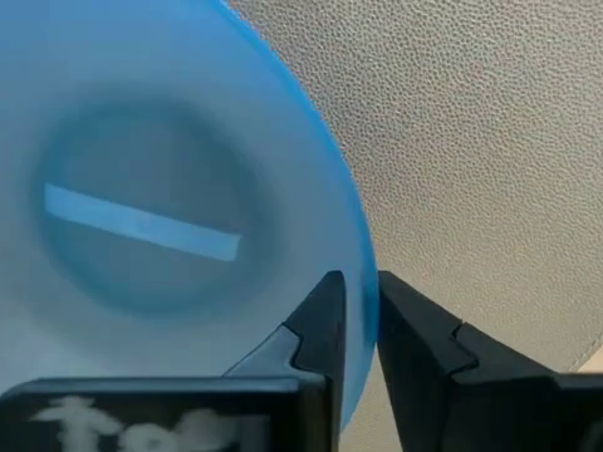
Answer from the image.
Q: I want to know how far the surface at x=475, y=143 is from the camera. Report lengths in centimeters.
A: 14.4 centimetres or so.
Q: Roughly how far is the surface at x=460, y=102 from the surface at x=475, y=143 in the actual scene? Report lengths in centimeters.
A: Somewhere around 1.6 centimetres.
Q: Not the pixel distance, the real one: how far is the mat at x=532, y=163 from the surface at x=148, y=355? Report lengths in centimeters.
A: Roughly 17.6 centimetres in a straight line.
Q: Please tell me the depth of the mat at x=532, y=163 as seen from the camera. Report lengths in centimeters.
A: Maybe 14.4 centimetres.
